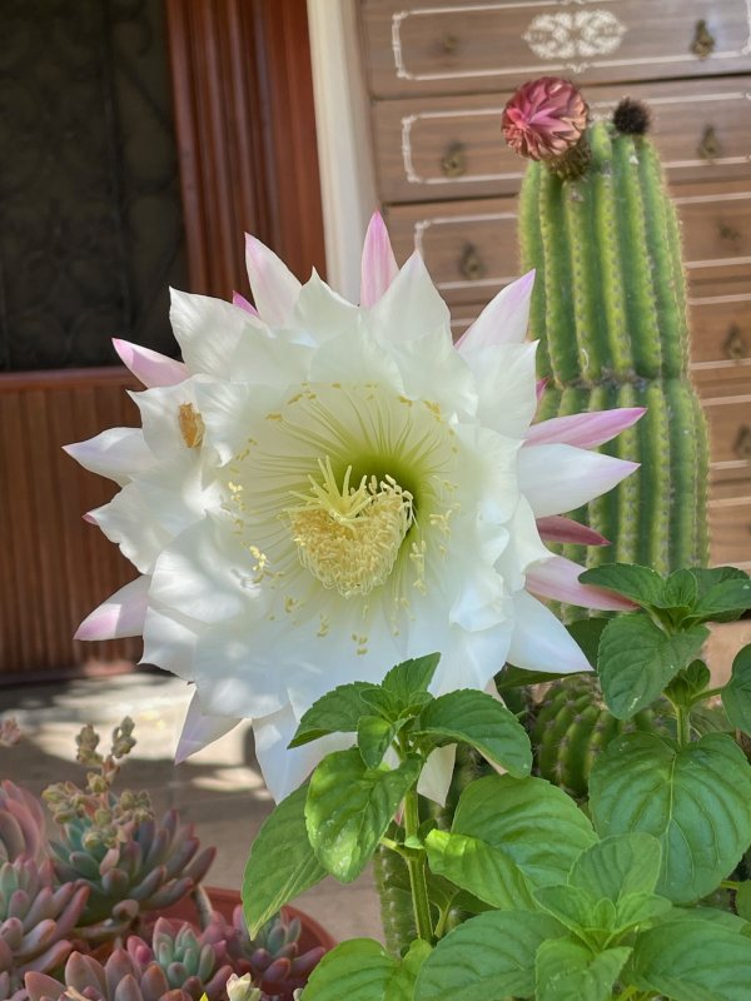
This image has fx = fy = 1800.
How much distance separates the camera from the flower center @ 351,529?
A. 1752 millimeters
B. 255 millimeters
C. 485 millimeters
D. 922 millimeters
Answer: C. 485 millimeters
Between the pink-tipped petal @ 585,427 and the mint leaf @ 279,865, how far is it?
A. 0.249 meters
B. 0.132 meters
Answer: B. 0.132 meters
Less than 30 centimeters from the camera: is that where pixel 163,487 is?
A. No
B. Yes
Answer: A. No
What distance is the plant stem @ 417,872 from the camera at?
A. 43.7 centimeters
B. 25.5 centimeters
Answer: A. 43.7 centimeters
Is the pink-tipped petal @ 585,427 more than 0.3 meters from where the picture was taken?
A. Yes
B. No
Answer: A. Yes
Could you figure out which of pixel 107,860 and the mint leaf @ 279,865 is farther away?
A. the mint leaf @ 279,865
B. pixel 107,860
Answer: B. pixel 107,860
